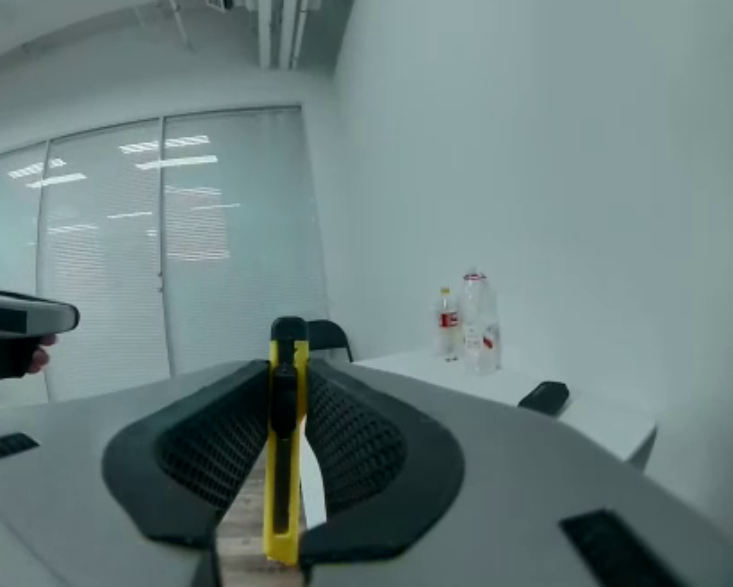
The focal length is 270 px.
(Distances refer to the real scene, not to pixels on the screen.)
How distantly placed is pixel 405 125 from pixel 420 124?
123 mm

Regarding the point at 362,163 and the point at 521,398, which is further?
the point at 362,163

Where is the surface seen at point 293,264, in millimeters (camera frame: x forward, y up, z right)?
(1783, 185, -491)

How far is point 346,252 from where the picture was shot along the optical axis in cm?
187.9

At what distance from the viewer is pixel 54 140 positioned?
39.97 inches

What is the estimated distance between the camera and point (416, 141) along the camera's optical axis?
1003 millimetres

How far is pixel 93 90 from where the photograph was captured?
3.521 feet

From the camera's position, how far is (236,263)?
1.65m

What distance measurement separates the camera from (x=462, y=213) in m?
0.87

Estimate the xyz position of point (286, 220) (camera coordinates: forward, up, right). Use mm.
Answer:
(1750, 497, -544)

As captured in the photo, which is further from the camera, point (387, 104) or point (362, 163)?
point (362, 163)

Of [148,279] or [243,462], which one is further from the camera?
[148,279]

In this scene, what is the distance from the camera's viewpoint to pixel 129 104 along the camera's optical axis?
1.23 metres

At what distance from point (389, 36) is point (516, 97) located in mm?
813

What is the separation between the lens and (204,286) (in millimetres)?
1588

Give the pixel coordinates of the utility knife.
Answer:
[284, 514]

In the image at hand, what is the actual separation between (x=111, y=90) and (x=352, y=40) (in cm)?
206.2

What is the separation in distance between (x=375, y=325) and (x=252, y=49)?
2445mm
